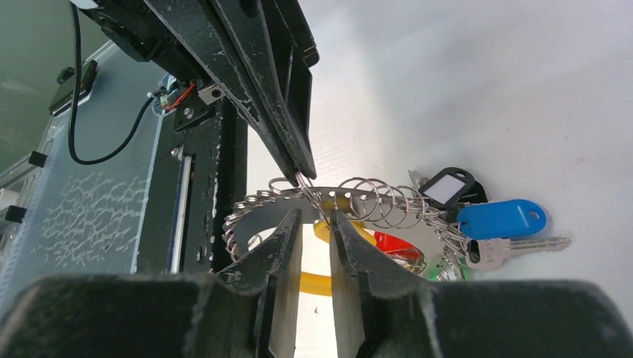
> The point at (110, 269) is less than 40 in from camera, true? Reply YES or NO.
YES
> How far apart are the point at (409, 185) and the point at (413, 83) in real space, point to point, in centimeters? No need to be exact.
Around 9 cm, point to point.
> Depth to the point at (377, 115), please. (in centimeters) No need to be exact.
27 cm from the camera.
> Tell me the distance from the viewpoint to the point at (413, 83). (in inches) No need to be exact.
It's 11 in away.
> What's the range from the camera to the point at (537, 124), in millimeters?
About 206 mm.
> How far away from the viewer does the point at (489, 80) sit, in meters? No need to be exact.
Roughly 0.23 m from the viewpoint.
